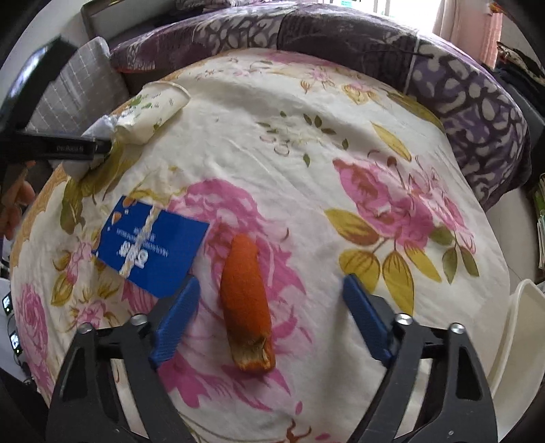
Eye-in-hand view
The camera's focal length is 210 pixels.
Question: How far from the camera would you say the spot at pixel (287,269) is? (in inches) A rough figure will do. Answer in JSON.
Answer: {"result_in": 5}

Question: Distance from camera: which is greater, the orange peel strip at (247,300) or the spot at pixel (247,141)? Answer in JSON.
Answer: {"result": "spot at pixel (247,141)"}

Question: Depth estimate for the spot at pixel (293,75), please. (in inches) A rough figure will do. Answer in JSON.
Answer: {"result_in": 9}

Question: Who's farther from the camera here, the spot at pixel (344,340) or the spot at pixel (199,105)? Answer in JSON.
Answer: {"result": "spot at pixel (199,105)"}

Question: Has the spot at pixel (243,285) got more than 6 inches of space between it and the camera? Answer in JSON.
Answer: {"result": false}

